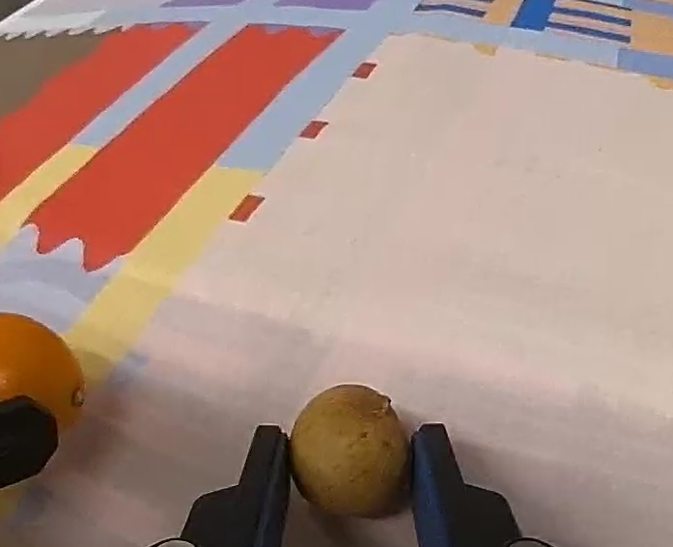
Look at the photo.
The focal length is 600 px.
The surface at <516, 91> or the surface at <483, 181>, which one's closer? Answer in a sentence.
It's the surface at <483, 181>.
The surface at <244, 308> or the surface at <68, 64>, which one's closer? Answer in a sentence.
It's the surface at <244, 308>.
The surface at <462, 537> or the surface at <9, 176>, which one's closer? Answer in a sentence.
It's the surface at <462, 537>.
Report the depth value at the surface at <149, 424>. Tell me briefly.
About 14.7 cm.
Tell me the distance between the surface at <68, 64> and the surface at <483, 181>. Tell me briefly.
Close to 26.5 cm.
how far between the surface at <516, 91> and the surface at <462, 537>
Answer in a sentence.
I'd say 19.9 cm.
